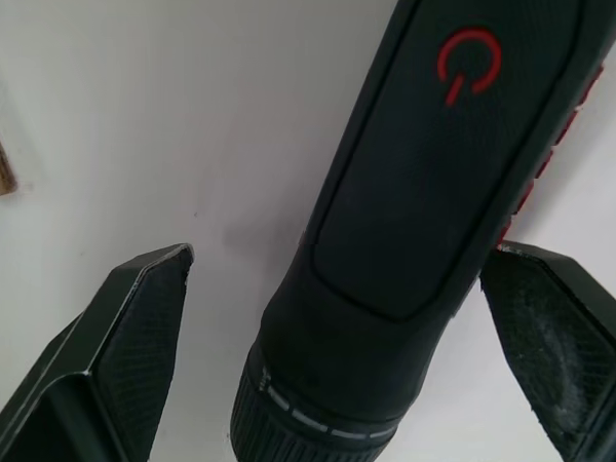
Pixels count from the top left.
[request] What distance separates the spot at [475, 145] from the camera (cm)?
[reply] 7.0 cm
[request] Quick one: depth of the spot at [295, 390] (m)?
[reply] 0.086 m
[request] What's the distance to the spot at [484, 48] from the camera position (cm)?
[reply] 6.6 cm
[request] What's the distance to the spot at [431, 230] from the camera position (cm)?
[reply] 7.5 cm
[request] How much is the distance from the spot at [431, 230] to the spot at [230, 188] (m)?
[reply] 0.056 m
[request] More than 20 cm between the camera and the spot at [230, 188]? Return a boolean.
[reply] false
